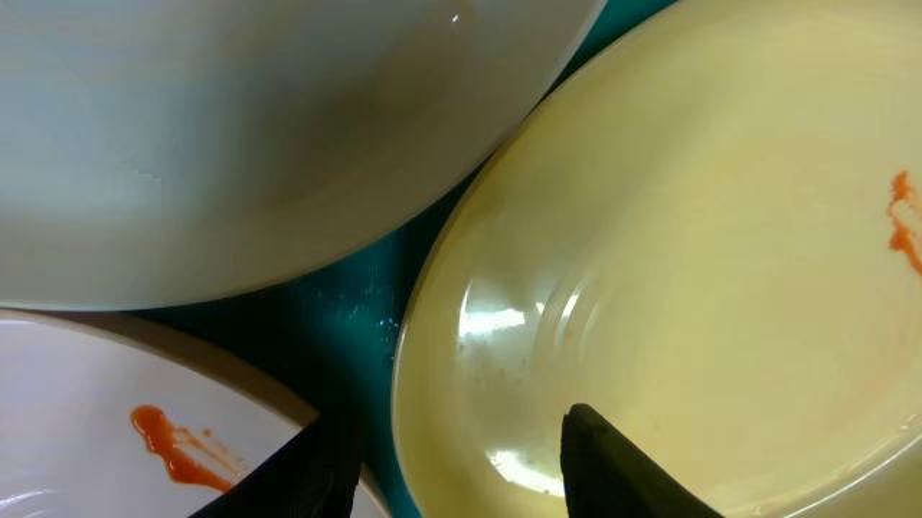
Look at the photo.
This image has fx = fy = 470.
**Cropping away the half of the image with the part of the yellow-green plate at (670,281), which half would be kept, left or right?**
Left

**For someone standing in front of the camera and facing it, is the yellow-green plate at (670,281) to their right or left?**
Left

